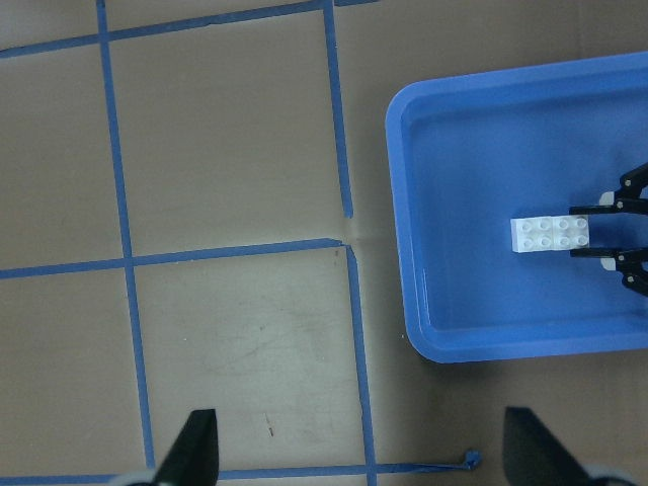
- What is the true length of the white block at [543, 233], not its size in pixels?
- 2.7 in.
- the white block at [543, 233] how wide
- 1.2 in.
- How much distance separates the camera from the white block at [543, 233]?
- 17.1 in.
